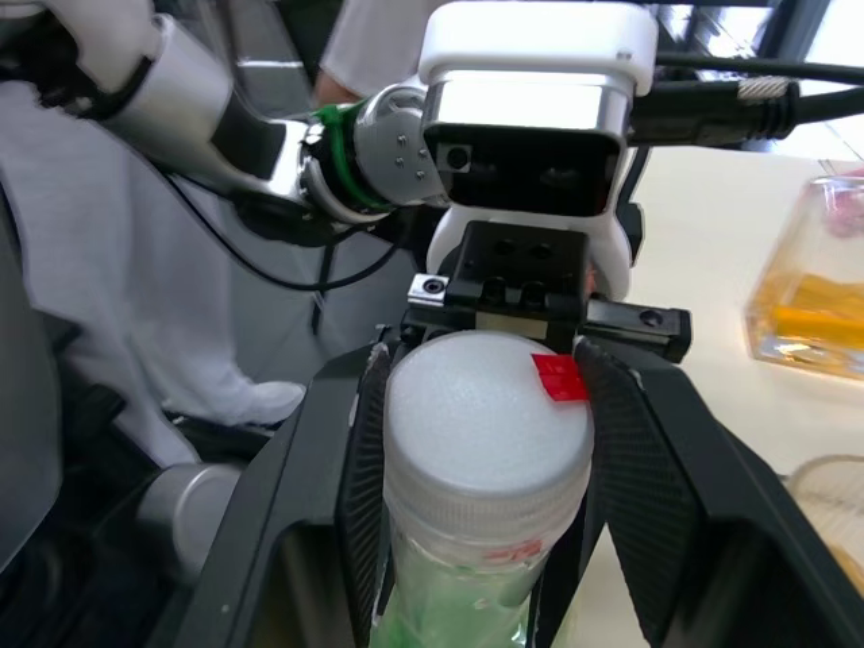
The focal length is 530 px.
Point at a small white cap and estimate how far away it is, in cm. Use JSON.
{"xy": [488, 459], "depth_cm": 8.5}
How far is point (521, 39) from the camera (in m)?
0.098
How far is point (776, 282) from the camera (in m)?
0.358
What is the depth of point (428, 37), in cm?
10.5
